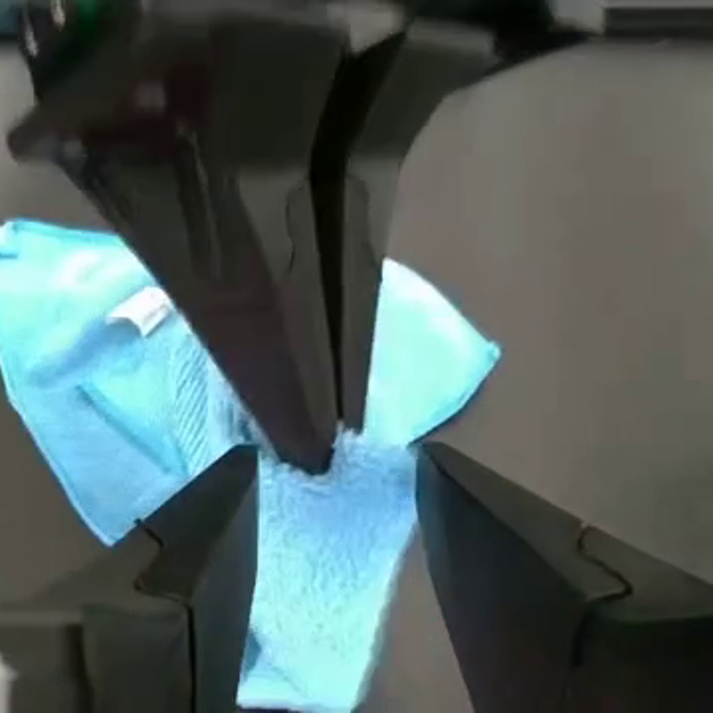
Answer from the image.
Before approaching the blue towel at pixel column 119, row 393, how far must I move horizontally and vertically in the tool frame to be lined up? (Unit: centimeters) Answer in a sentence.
To line the gripper up with the blue towel at pixel column 119, row 393 in its own frame, it should move 7.7 cm to the left and 5.4 cm down.
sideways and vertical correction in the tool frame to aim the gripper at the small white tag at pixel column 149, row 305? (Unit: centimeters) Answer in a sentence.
The sideways and vertical offset from the gripper's axis to the small white tag at pixel column 149, row 305 is 6.6 cm to the left and 2.3 cm down.
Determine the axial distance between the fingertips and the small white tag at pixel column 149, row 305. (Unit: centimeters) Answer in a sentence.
The small white tag at pixel column 149, row 305 is 18.3 cm ahead.
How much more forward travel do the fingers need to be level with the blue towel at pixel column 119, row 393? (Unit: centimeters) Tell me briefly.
15.7 cm from the fingertips.
